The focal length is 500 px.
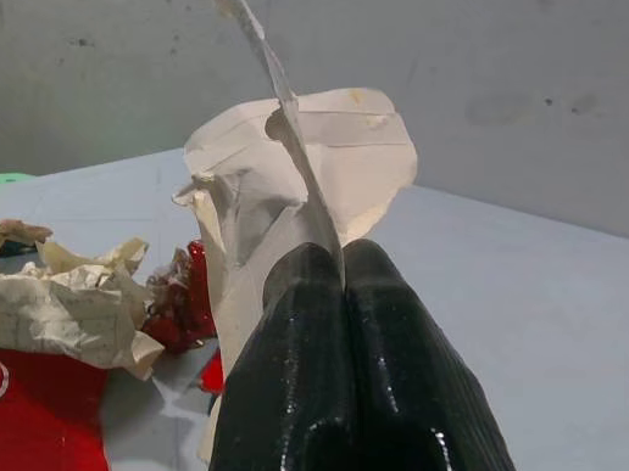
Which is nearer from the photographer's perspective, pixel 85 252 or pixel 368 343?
pixel 368 343

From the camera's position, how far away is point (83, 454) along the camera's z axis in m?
0.196

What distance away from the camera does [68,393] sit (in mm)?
214

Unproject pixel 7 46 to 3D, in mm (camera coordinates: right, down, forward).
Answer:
(-626, -386, 979)

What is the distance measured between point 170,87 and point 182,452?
786 mm

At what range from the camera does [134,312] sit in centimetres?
22.5

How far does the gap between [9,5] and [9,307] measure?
3.297ft

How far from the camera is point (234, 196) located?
0.145 metres

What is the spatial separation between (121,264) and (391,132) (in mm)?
175

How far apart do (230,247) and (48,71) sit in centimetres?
101.7

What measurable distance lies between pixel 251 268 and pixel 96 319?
11.5 centimetres

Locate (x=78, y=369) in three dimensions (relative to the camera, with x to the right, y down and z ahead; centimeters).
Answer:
(-11.2, 6.4, 23.0)

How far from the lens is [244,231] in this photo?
0.142 m

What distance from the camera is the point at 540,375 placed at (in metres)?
0.334

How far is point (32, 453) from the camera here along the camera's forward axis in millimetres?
182

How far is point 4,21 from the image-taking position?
3.172ft

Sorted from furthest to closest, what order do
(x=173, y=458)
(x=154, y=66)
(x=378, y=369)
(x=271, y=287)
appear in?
(x=154, y=66)
(x=173, y=458)
(x=271, y=287)
(x=378, y=369)

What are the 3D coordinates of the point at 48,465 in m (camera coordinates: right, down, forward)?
(-0.101, 0.087, 0.183)

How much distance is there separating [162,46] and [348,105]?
2.700 feet

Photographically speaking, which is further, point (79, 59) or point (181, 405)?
point (79, 59)

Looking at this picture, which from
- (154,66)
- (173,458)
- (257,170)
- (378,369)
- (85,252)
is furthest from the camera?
(154,66)

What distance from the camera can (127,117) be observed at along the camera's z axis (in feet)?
3.034
